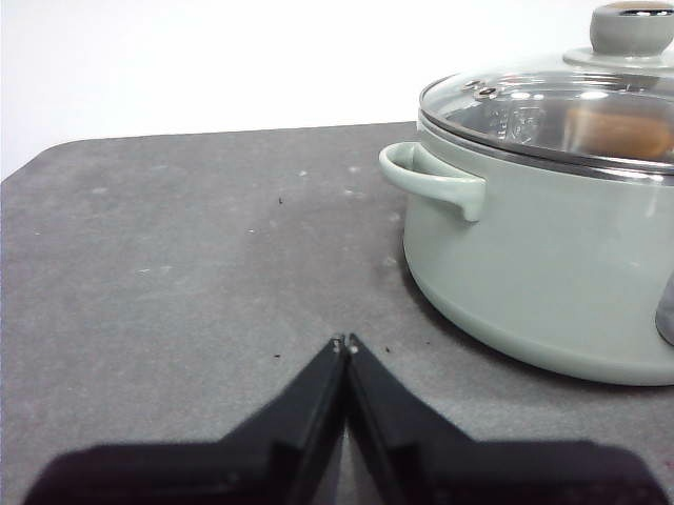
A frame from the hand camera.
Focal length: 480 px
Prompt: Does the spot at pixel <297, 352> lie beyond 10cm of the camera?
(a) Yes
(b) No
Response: (a)

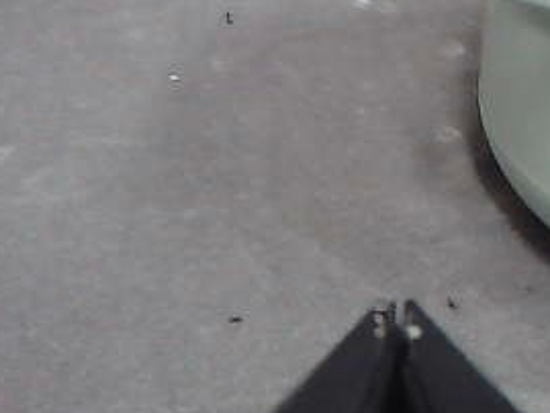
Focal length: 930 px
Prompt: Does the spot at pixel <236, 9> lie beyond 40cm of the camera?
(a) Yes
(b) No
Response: (a)

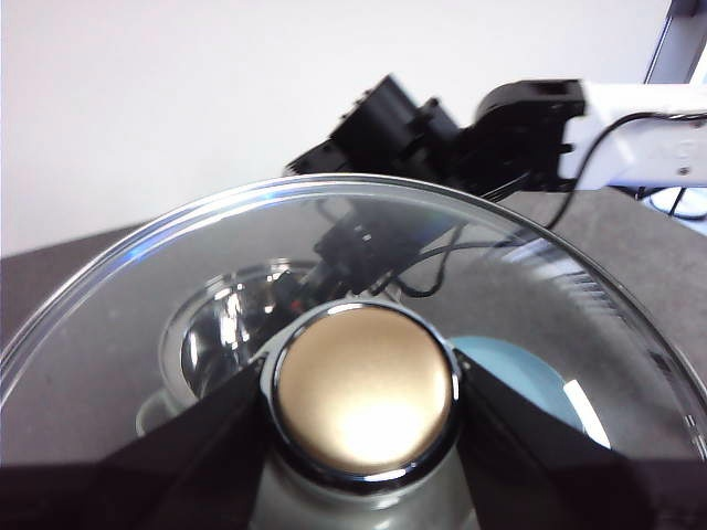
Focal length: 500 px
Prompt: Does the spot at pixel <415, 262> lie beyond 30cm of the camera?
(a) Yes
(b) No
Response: (b)

